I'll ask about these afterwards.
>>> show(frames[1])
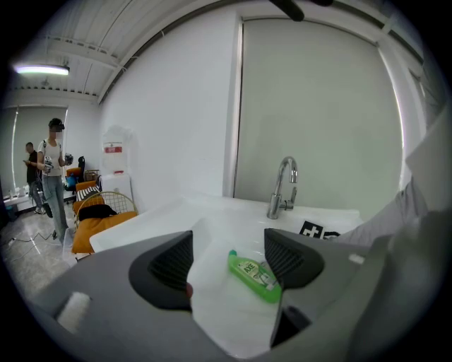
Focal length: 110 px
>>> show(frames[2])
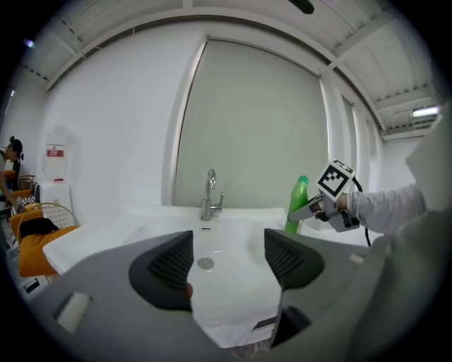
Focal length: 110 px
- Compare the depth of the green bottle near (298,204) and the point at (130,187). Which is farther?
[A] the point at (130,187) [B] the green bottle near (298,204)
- [A]
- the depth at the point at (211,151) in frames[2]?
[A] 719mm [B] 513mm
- [A]
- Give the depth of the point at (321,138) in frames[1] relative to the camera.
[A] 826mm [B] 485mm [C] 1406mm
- [B]
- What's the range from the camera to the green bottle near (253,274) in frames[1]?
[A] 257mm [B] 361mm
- [A]
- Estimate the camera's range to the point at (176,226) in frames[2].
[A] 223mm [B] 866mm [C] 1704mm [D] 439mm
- [D]
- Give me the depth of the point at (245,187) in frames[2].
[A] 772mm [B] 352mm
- [A]
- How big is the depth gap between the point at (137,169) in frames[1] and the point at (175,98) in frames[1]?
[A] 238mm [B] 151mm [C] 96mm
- [A]
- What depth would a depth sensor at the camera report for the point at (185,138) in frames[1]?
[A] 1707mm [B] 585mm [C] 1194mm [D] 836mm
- [B]
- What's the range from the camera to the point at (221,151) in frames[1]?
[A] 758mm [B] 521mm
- [B]
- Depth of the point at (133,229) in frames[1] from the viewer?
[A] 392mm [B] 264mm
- [B]
